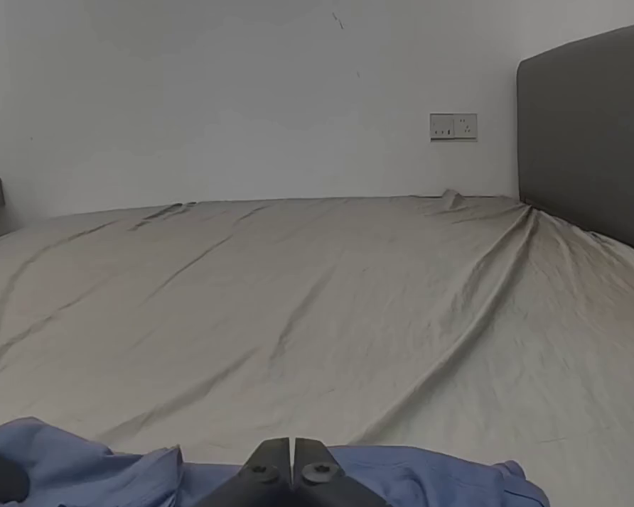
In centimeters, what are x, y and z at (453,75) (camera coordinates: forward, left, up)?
(129.8, -48.5, 63.2)

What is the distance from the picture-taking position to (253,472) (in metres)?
0.085

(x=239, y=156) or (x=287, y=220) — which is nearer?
(x=287, y=220)

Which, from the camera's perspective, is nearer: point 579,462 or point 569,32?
point 579,462

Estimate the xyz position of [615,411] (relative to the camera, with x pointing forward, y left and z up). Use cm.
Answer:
(31.2, -30.0, -15.4)

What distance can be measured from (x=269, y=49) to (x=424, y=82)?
0.557m

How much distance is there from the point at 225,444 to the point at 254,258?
0.540 metres

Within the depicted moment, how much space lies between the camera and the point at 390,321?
0.539 metres

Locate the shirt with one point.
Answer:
[438,495]

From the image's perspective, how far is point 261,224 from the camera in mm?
1112

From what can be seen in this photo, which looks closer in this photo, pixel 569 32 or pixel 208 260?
pixel 208 260

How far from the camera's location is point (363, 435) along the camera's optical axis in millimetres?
336

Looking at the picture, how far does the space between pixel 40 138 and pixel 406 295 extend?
5.524 ft

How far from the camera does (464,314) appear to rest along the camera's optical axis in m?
0.539

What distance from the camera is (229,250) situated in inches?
35.36

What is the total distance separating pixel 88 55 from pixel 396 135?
1257mm

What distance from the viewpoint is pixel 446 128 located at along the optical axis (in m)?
1.359

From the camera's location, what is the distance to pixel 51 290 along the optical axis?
0.714 metres
